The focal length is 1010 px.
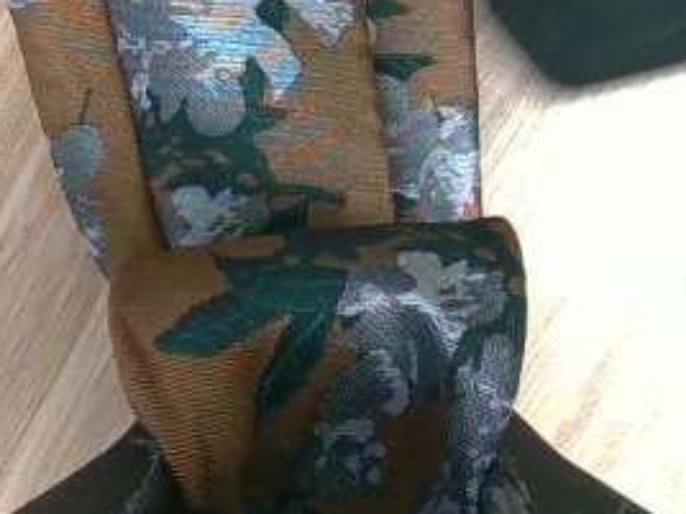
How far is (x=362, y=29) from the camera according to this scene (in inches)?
5.11

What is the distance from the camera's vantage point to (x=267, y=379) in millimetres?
107

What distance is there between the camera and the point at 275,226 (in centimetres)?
13.3

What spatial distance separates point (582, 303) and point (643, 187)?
1.9 centimetres

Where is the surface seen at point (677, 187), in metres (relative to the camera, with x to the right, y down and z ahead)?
(0.049, -0.010, 0.146)

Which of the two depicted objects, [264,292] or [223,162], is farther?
[223,162]

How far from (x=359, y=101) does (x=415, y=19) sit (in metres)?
0.014

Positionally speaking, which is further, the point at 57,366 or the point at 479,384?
the point at 57,366

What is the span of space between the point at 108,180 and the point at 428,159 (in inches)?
1.69

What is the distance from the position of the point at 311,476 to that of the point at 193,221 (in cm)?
3.9

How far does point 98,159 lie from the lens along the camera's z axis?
0.132 meters

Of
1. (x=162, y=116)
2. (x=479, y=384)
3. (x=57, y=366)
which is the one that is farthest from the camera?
(x=57, y=366)

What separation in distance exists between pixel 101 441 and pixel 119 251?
0.036m

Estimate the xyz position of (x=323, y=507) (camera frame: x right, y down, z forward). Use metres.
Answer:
(-0.002, 0.028, 0.113)

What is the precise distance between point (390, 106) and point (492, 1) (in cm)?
2.2

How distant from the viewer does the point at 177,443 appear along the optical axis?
10.6cm

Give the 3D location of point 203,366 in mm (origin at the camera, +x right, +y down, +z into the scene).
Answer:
(-15, 11, 105)

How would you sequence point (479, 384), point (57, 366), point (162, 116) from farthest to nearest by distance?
point (57, 366)
point (162, 116)
point (479, 384)

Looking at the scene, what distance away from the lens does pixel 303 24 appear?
128 millimetres

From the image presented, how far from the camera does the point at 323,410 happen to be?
10.9 centimetres

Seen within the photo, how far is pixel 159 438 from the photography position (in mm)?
106

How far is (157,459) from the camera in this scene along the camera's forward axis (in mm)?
106
